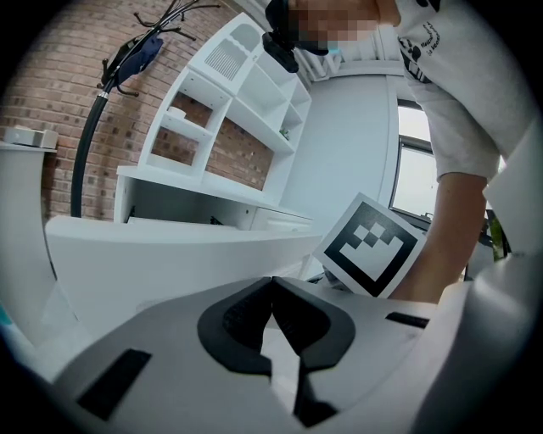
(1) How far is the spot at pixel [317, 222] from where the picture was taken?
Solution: 1.236 m
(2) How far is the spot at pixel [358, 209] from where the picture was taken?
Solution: 0.082 m
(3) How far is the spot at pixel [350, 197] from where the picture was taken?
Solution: 1.077 m
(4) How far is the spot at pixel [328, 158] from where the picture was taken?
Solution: 1.216 m
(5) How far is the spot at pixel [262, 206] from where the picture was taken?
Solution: 0.465 m
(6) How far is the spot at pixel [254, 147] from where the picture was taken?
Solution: 1.128 m
